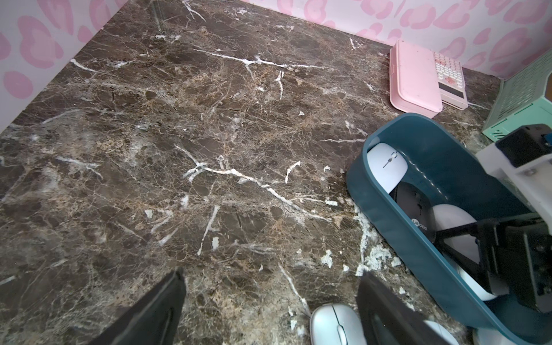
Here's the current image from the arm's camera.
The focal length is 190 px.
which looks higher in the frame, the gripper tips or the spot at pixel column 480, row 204 the spot at pixel column 480, row 204
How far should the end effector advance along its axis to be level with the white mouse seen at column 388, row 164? 18.9 cm
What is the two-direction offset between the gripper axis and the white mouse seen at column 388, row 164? 17.0 cm to the right; 2.8 cm down
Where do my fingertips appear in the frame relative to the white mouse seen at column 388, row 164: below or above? below
